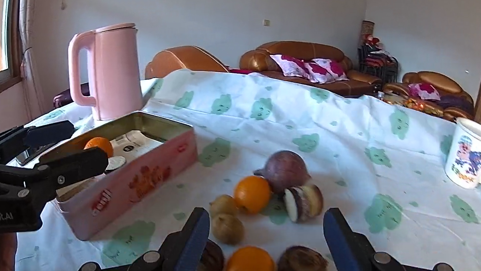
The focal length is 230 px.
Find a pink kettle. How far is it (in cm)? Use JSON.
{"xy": [113, 60], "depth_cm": 38.3}
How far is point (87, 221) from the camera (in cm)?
16.2
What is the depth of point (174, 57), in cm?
134.6
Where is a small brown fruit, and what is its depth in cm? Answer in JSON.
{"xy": [226, 226], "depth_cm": 18.0}
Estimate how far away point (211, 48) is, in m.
2.46
